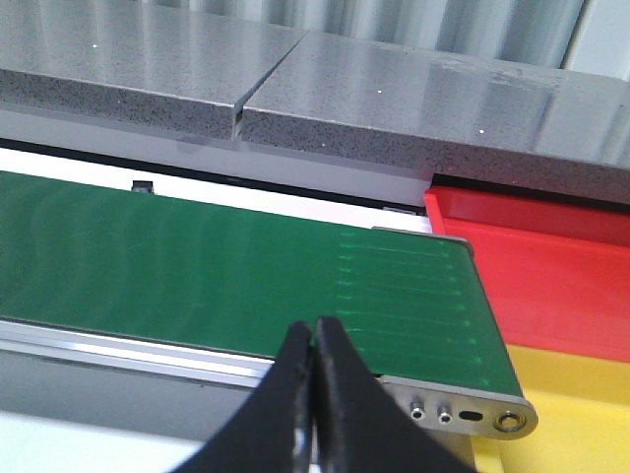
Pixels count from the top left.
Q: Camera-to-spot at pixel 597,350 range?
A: 0.339 meters
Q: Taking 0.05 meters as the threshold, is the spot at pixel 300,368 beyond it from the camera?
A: yes
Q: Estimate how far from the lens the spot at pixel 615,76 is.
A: 1.006 meters
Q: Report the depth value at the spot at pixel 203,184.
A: 0.556 meters
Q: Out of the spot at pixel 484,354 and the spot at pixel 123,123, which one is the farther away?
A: the spot at pixel 123,123
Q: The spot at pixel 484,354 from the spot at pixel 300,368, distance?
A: 0.209 meters
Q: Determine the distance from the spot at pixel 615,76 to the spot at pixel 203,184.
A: 0.912 meters
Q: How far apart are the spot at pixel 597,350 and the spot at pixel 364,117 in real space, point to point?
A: 0.316 meters
